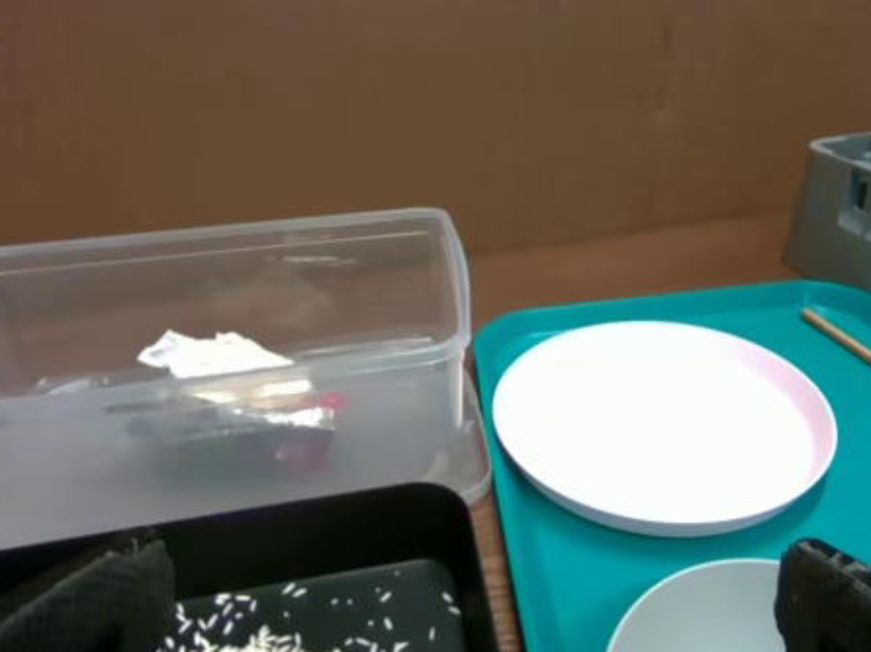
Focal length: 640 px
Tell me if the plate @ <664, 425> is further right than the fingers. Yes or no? Yes.
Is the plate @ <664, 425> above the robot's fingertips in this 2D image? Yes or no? Yes.
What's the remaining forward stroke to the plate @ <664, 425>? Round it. 9 inches.
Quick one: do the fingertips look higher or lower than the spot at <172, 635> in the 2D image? Higher.
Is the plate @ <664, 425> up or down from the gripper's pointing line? Down.
